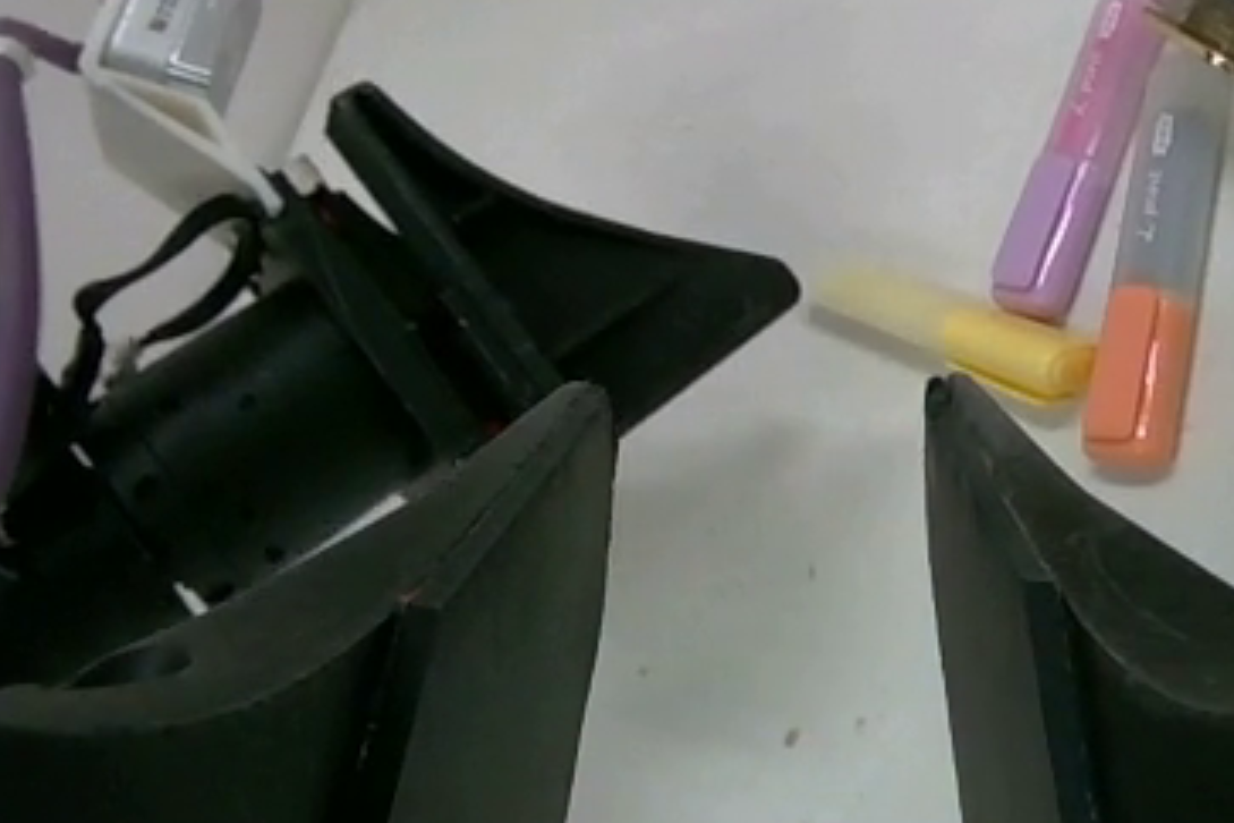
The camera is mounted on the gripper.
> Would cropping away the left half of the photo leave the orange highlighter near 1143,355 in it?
Yes
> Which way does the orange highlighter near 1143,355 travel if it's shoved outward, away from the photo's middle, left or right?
Right
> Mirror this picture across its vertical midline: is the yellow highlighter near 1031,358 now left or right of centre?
Left
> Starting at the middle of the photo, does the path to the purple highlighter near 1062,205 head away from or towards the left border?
Away from
